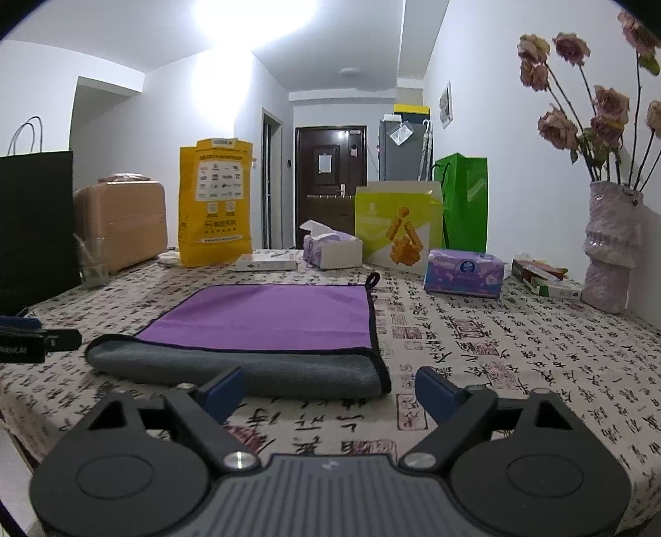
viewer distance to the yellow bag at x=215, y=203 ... 64cm.
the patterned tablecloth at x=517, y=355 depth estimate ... 28cm.
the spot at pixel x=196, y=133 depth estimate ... 261cm.
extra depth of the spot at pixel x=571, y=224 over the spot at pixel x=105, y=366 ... 42cm.
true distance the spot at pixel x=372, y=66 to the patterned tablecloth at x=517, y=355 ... 405cm.
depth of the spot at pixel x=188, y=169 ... 63cm.
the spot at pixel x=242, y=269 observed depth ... 63cm.
